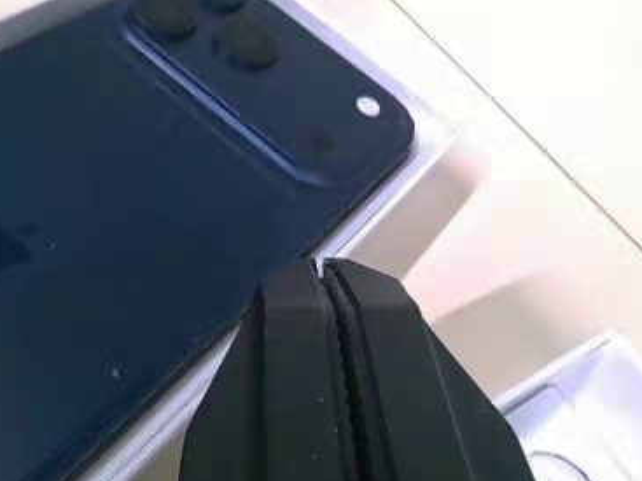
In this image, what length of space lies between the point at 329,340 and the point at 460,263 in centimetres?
12.0

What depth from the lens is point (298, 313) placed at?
0.08 metres

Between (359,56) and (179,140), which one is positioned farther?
(359,56)

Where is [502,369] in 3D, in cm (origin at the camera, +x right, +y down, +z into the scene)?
(4.4, 3.2, 17.4)

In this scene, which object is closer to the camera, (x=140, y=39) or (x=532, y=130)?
(x=140, y=39)

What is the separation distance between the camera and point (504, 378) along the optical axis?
17.3 centimetres

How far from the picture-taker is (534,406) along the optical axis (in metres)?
0.17

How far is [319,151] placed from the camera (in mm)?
172

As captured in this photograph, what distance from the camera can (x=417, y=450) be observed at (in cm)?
6.3

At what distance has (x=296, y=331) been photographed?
2.92 inches

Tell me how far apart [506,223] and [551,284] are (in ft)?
0.07

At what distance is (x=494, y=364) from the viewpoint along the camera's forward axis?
17.4 centimetres

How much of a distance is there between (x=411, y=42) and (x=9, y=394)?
17.8cm

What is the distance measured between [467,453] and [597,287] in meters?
0.15

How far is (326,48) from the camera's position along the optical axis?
189mm

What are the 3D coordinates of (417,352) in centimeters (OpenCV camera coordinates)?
(1.0, 1.2, 7.4)

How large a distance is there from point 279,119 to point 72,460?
96 millimetres

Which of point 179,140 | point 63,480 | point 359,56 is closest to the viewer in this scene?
point 63,480

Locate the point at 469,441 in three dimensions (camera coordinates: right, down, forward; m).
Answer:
(0.014, 0.019, 0.066)

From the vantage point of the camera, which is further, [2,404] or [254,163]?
[254,163]

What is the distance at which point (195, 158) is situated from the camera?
160mm

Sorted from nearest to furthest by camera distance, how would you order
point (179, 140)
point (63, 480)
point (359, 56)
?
point (63, 480) → point (179, 140) → point (359, 56)

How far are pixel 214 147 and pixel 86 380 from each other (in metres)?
0.07
